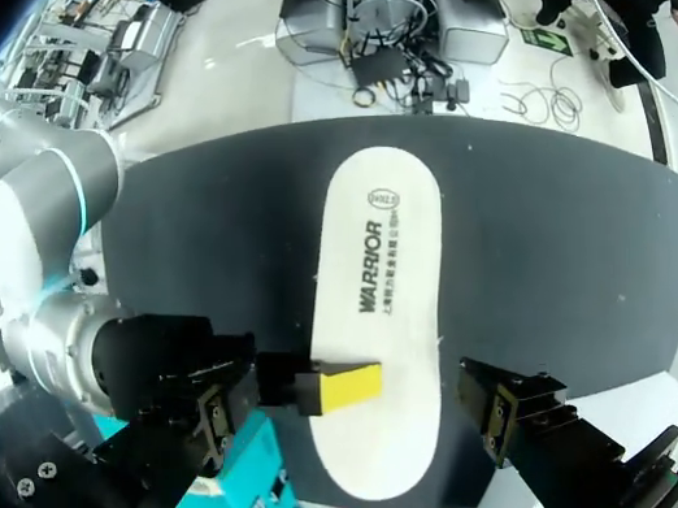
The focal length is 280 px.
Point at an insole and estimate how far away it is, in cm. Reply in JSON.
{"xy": [376, 313], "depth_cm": 15.1}
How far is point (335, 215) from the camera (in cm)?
15.0
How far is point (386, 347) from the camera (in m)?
0.152
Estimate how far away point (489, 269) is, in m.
0.281
